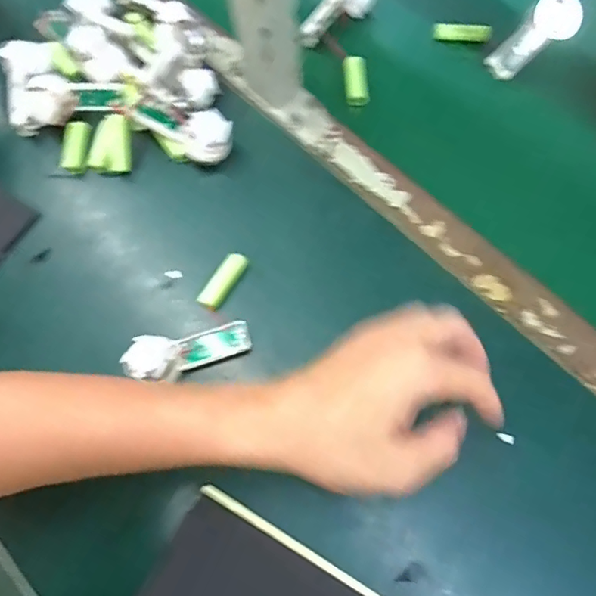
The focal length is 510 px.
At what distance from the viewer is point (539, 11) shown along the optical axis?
1.637ft

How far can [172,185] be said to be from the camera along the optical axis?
1.547ft

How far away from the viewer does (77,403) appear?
0.952 feet

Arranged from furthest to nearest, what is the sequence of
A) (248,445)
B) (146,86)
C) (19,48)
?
1. (19,48)
2. (146,86)
3. (248,445)

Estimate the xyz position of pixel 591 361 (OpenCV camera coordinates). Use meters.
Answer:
(0.228, 0.050, 0.400)

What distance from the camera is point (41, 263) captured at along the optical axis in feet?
1.487

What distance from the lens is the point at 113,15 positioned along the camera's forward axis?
0.512 metres

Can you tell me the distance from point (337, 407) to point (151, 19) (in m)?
0.435

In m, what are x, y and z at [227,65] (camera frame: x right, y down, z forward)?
(-0.069, -0.227, 0.501)

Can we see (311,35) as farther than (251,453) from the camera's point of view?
Yes

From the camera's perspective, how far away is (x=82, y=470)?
298 mm

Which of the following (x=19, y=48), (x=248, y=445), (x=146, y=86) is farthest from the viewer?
(x=19, y=48)

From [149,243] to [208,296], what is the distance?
0.272 ft

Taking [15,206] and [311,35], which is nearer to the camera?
[15,206]

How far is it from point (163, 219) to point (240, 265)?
9.3 cm

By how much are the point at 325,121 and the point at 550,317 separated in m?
0.267

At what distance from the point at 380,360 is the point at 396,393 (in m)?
0.020

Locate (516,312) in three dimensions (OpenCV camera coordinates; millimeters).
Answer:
(176, 12, 413)

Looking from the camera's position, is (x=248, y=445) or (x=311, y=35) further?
(x=311, y=35)

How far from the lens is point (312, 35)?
51.6cm

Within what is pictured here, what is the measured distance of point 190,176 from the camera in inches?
18.68

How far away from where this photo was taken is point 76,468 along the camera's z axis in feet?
0.970

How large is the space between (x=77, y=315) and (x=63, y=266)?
0.153 ft
